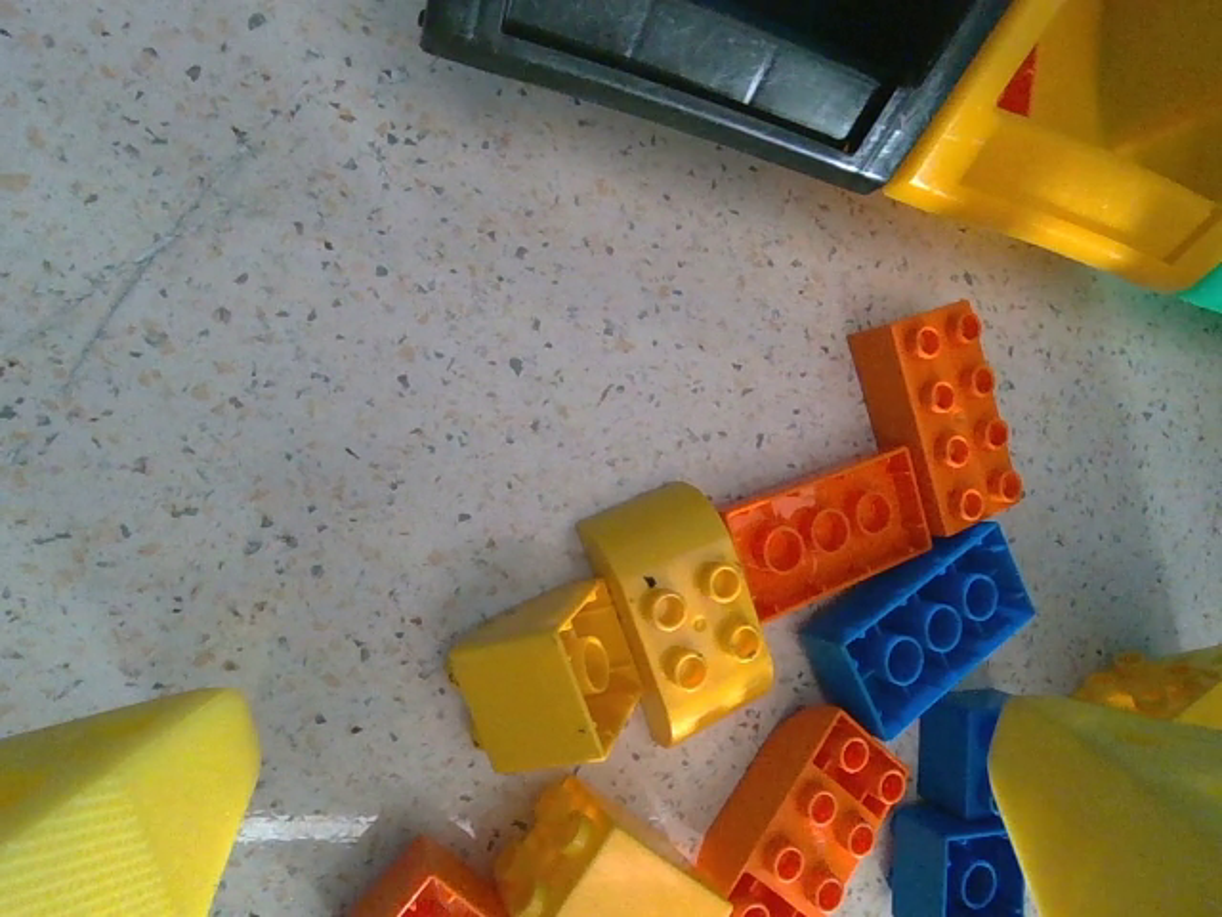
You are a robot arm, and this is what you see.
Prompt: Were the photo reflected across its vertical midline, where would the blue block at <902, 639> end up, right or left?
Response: left

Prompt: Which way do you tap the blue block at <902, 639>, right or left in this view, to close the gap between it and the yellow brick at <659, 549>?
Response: left

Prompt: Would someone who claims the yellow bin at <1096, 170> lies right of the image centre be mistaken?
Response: no

